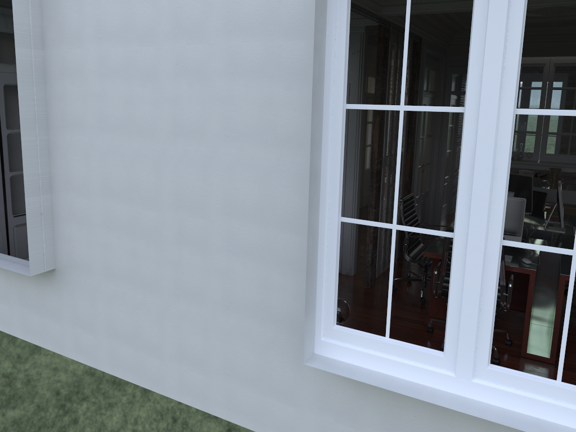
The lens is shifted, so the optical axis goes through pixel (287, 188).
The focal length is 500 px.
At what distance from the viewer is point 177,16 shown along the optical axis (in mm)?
2880

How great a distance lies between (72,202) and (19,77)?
91cm

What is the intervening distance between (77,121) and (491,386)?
116 inches

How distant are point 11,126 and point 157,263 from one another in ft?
10.6

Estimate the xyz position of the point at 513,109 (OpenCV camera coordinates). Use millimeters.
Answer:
(900, -312, 1991)

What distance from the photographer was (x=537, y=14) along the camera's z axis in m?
5.53

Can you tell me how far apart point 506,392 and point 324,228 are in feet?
3.50

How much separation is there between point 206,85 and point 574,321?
161 inches

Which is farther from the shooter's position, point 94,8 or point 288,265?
point 94,8

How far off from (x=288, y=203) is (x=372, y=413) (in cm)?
119

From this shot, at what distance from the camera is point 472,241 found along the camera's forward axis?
2.12 meters

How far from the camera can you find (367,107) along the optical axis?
2.30m

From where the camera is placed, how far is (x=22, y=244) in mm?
5267

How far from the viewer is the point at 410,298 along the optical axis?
202 inches

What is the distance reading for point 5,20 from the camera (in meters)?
4.84

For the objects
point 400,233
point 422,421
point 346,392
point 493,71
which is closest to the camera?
point 493,71

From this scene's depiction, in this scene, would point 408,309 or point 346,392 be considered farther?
point 408,309

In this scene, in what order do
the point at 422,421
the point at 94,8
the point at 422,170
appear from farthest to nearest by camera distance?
the point at 422,170
the point at 94,8
the point at 422,421

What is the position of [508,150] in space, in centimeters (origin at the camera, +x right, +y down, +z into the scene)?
(90, -15, 202)

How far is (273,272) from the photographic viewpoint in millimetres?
2803

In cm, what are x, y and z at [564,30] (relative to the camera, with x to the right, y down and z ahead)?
(362, -207, 651)

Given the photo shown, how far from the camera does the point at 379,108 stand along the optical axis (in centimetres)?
228
